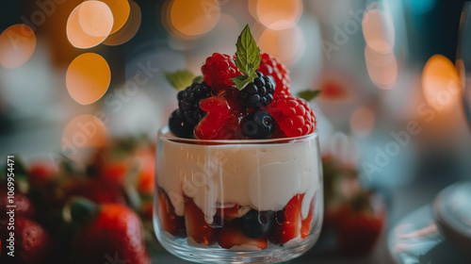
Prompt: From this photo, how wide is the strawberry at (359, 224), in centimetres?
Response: Roughly 2.8 centimetres.

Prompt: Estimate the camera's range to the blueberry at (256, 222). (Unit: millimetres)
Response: Roughly 274 millimetres.

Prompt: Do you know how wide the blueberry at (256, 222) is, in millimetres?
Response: Roughly 16 millimetres.

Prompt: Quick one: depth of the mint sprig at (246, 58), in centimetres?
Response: Roughly 28.2 centimetres.

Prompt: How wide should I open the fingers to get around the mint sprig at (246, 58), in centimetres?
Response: Roughly 1.2 centimetres.

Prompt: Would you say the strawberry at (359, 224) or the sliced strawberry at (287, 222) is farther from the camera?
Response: The strawberry.

